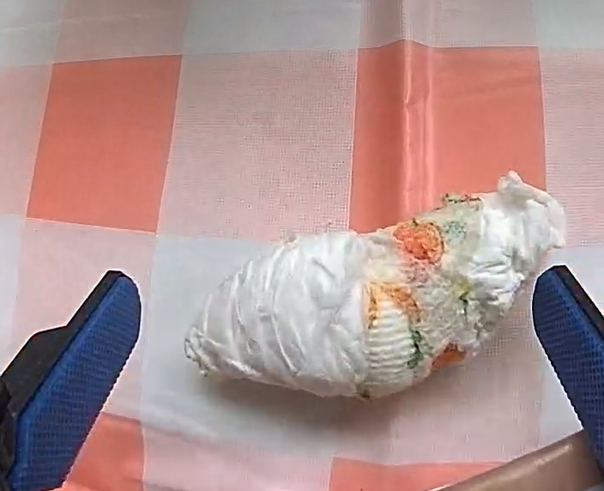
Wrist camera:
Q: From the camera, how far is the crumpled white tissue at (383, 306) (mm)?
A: About 105 mm.
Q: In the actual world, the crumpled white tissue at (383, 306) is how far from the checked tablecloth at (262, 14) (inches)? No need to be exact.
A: approx 4 in
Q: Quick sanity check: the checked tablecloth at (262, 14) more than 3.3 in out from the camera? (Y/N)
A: Y
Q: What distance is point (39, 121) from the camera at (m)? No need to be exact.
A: That's 0.17 m.
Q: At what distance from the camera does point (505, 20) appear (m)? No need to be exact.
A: Depth: 0.13 m.
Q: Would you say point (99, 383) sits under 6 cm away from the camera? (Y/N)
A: N
